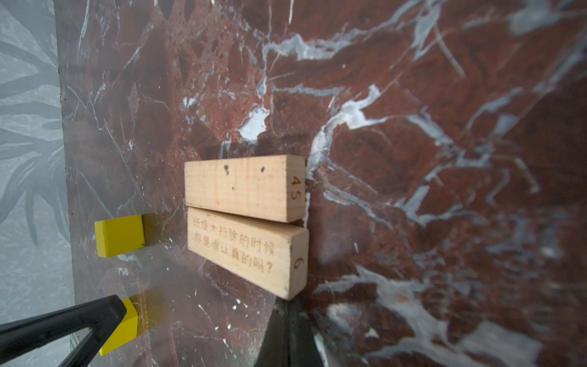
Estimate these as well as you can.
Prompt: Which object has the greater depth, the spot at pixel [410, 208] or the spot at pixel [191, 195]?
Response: the spot at pixel [191, 195]

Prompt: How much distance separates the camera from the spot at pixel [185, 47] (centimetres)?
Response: roughly 14.3 cm

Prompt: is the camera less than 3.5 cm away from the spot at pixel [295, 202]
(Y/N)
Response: N

